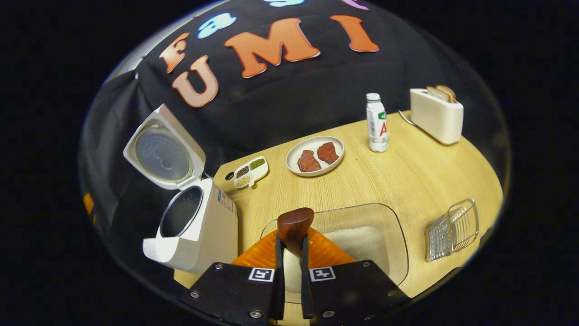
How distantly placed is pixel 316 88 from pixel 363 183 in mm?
452

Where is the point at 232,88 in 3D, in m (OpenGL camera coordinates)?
(-0.259, 0.393, -0.520)

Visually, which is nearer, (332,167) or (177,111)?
(332,167)

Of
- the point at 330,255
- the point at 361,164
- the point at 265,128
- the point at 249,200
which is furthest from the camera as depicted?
the point at 265,128

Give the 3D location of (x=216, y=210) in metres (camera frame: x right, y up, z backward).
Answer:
(-0.161, -0.109, -0.275)

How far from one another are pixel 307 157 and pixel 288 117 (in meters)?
0.272

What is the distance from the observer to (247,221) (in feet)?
1.190

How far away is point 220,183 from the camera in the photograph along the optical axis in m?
0.624

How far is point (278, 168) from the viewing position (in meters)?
0.512

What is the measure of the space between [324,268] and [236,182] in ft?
1.759

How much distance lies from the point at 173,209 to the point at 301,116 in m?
0.628

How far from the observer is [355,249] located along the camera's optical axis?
19.1cm

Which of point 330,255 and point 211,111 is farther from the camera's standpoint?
point 211,111

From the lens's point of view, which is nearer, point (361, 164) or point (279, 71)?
point (361, 164)

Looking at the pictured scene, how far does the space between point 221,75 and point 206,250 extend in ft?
2.317

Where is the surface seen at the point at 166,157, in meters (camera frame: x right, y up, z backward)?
(-0.331, 0.026, -0.281)

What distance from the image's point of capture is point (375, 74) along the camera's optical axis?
40.6cm

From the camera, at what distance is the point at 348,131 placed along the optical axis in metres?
0.512

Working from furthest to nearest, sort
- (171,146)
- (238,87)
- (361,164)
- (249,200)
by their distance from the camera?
(238,87), (249,200), (361,164), (171,146)

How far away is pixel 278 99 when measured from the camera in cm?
55.4

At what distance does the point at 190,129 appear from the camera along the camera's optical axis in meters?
0.687

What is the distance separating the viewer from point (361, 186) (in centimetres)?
30.3

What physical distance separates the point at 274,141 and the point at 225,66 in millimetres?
494
